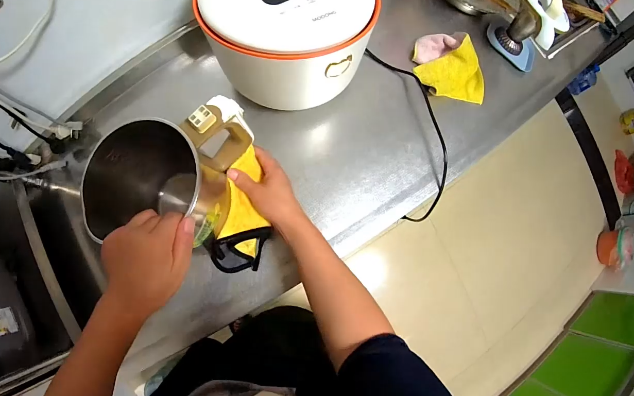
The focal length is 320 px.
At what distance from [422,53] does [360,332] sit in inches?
21.80

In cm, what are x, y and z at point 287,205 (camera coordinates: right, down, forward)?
(-4.0, 1.0, 42.6)

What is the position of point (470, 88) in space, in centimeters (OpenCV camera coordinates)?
(33.8, -23.8, 60.0)

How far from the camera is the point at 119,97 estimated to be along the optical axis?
0.55 metres

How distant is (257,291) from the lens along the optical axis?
0.51 meters

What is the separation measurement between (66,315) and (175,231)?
362 millimetres

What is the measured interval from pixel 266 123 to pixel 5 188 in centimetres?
54.2

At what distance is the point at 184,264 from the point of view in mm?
284

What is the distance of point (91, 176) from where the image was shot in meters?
0.36

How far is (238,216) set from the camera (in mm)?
453

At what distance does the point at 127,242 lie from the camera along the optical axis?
0.25 metres

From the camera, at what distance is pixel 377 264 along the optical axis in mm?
1289

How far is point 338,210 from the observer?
55.2 cm

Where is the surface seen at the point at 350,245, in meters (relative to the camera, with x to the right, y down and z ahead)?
(0.058, 0.081, 0.544)

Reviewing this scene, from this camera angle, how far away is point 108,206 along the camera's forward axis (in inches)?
15.32
